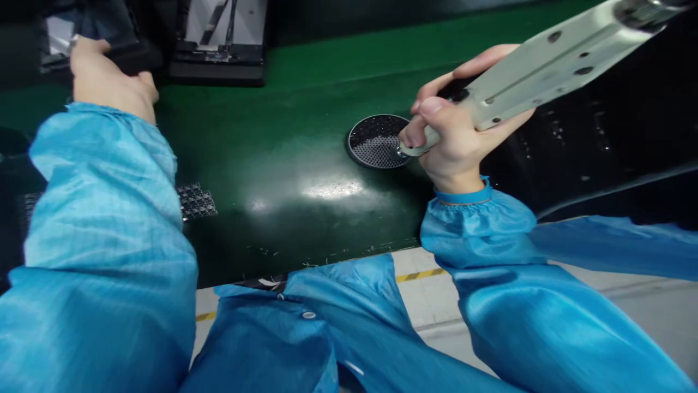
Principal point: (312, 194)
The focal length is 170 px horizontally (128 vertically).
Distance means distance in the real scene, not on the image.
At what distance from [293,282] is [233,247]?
0.185 metres

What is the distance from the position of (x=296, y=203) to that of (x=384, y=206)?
0.145m

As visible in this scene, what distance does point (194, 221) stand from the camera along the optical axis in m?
0.278

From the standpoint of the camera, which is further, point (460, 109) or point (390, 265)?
point (390, 265)

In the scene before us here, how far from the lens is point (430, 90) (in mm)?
140

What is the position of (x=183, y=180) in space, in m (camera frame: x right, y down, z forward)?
(-0.215, -0.030, 0.284)

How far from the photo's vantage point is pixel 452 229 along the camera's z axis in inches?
9.09

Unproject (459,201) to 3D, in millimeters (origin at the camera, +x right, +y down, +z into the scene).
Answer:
(182, 12, 210)

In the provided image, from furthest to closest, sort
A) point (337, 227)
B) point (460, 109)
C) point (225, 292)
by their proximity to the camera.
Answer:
point (225, 292), point (337, 227), point (460, 109)

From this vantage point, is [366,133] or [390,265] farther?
[390,265]

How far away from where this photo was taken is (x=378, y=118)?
10.94 inches

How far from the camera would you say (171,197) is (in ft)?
0.616

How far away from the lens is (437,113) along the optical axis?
5.19 inches

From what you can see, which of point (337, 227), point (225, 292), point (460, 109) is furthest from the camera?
point (225, 292)

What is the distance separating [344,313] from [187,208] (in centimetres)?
33.7

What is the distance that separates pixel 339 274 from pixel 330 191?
0.270 metres

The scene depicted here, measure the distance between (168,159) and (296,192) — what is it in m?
0.172

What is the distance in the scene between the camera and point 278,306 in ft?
0.932

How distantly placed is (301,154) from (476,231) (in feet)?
0.886

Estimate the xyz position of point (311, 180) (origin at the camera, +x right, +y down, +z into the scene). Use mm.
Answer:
(-1, -29, 281)

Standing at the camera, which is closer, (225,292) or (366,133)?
(366,133)

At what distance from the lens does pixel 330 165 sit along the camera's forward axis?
0.931 ft

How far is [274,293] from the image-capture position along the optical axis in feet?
1.179
